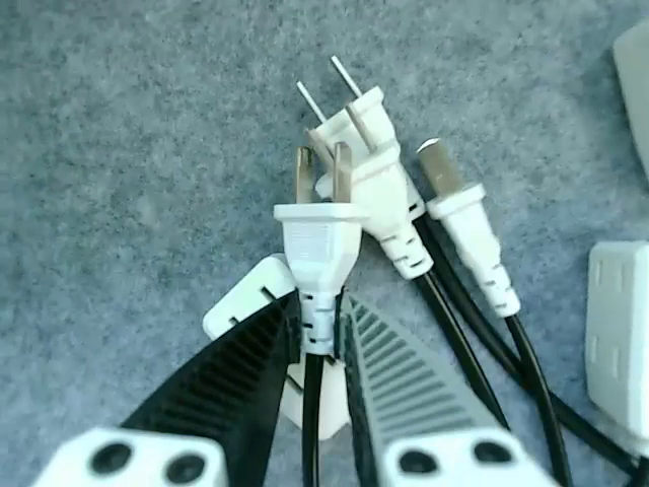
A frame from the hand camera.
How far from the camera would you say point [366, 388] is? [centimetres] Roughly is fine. 9
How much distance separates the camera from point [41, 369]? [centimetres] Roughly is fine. 15
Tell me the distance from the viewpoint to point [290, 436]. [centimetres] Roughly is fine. 14
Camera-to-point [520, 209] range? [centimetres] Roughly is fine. 14
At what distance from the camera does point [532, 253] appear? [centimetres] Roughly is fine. 14
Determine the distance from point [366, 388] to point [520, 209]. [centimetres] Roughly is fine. 8
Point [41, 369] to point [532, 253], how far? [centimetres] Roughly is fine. 16
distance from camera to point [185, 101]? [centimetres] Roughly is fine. 14
